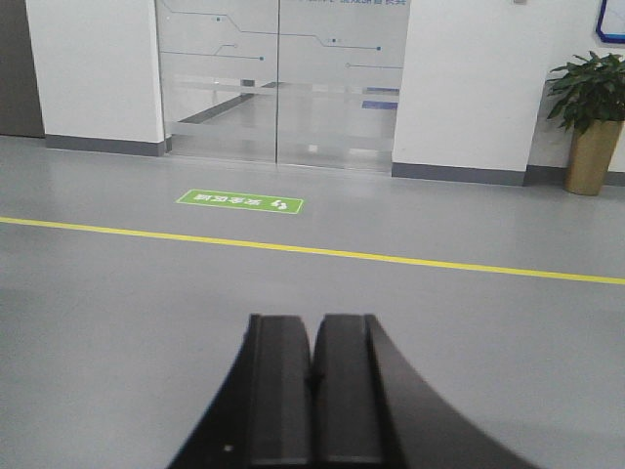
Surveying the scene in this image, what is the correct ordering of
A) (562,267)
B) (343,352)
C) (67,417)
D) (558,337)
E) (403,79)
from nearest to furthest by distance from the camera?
(343,352), (67,417), (558,337), (562,267), (403,79)

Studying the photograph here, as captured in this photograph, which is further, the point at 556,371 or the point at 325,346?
the point at 556,371

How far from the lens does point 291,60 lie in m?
3.54

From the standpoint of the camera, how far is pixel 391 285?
6.708 feet

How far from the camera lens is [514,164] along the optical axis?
3.49 metres

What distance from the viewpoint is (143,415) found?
4.364 feet

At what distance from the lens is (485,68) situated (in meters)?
3.31

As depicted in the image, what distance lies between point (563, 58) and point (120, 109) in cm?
328.5

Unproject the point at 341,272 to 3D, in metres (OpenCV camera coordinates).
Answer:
(0.125, 0.230, 2.134)

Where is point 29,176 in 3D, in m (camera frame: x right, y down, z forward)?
(-1.901, -0.296, 3.261)

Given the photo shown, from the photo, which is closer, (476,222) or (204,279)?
(204,279)

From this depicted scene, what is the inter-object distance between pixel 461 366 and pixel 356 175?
2.14 m

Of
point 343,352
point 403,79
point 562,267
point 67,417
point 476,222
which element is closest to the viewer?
point 343,352

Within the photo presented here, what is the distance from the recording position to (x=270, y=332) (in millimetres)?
120

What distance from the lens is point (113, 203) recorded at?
2841 mm

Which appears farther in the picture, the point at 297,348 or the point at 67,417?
the point at 67,417

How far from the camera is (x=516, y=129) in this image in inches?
134.46

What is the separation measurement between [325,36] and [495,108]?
1299mm

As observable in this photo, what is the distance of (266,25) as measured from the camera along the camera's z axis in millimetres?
3485

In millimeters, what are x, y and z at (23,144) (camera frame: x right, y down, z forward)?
(-2431, -643, 4086)

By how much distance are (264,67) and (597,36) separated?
7.676ft

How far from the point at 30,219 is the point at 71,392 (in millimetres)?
1508

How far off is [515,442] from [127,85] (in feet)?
11.43
